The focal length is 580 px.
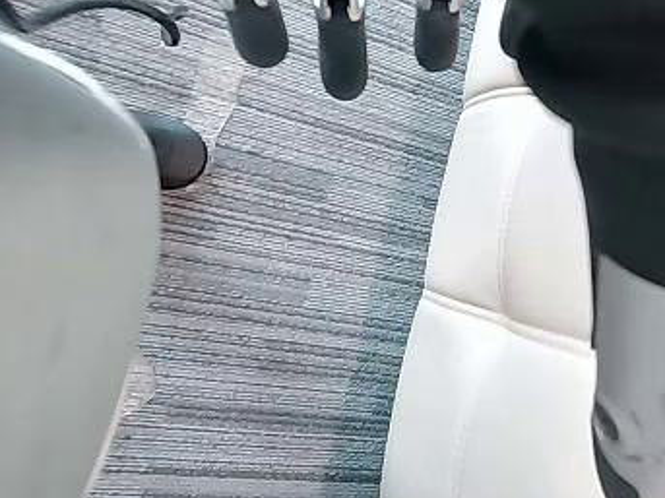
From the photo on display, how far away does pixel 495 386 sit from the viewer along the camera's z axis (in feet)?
1.35

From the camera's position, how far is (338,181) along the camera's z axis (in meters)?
0.65

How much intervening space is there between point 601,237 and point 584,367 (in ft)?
0.99

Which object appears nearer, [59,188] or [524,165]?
[59,188]

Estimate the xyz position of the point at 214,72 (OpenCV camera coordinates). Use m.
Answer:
(-0.121, -0.184, 0.619)

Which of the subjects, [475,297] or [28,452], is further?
[475,297]

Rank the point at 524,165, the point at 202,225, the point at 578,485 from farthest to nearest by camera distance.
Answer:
the point at 202,225
the point at 524,165
the point at 578,485

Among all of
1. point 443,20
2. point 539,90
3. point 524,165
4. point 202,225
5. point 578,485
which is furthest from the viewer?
point 202,225

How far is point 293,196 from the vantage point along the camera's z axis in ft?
2.09

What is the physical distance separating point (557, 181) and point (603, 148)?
34.9 cm

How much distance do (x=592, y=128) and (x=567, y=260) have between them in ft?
1.08

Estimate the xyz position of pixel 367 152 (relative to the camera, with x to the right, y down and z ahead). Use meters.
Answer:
(0.039, -0.111, 0.656)

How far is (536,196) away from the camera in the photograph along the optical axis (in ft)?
1.32

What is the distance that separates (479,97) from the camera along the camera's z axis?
52.5 centimetres

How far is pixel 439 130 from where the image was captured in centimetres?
67.5

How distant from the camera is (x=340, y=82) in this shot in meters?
0.19

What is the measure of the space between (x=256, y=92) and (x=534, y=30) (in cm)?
59.6

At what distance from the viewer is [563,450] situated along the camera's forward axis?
34.1 cm

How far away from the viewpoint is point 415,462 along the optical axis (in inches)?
19.96

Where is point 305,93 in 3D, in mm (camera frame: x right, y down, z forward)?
(-30, -171, 640)

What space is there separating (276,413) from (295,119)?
1.010ft

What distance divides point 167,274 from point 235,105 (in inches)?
7.18
